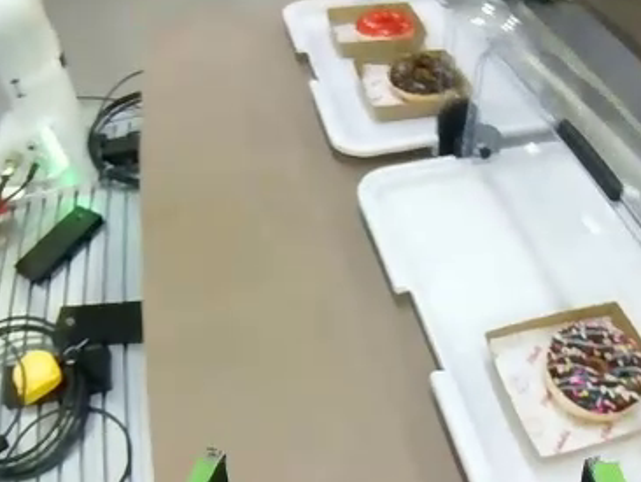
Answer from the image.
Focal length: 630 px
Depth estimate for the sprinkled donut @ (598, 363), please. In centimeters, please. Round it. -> It's about 51 cm away.
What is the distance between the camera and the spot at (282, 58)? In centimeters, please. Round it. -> 98 cm or so.
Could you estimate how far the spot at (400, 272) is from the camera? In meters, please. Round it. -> It's 0.62 m away.
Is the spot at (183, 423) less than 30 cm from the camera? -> no
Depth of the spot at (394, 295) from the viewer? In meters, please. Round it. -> 0.63 m from the camera.
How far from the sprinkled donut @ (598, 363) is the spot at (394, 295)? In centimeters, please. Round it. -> Estimated: 21 cm.
